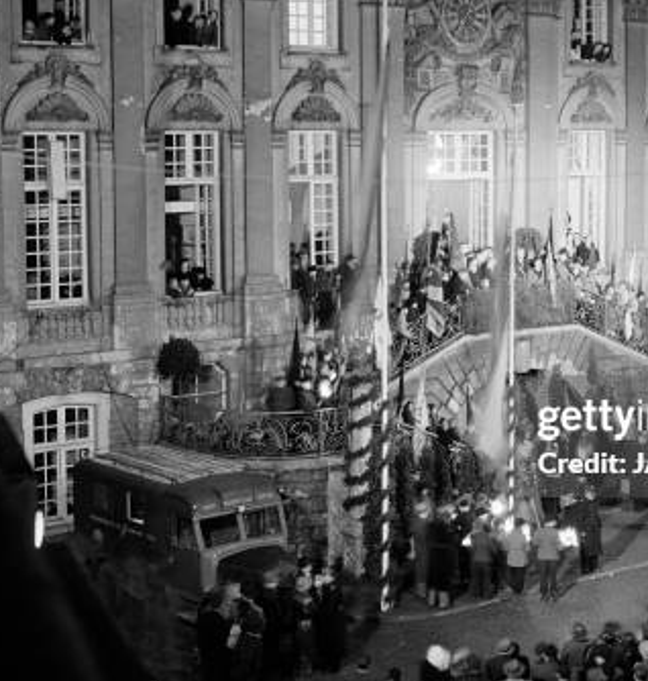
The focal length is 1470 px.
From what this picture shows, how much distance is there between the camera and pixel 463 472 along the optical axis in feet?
80.5

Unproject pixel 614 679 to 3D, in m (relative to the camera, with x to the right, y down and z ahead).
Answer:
(2.96, 3.46, 15.08)

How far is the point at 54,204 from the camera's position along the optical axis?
27.5 meters

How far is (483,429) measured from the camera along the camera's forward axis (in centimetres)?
2423

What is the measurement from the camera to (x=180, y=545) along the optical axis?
2173cm

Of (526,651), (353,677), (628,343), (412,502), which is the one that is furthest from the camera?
(628,343)

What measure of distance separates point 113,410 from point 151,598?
21.6ft

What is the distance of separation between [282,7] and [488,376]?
9.40m

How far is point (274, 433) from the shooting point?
83.1ft

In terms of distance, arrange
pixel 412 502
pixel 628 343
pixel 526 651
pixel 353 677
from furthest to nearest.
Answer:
pixel 628 343
pixel 412 502
pixel 526 651
pixel 353 677

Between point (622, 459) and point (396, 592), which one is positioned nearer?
point (396, 592)

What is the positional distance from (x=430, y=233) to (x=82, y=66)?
814cm

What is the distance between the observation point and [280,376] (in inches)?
1142

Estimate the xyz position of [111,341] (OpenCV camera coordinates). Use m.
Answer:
(-3.94, 0.00, 27.66)

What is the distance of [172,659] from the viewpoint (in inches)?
785

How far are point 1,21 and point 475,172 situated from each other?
1101 centimetres

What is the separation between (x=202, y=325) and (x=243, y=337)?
845 millimetres

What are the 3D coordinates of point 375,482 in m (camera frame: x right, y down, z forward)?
(0.80, 2.17, 22.73)

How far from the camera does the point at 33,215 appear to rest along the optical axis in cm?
2732

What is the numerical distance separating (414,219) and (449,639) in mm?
12599

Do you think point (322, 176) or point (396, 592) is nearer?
point (396, 592)

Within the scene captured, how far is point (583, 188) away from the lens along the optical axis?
33697mm

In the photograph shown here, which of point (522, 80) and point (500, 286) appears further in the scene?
point (522, 80)
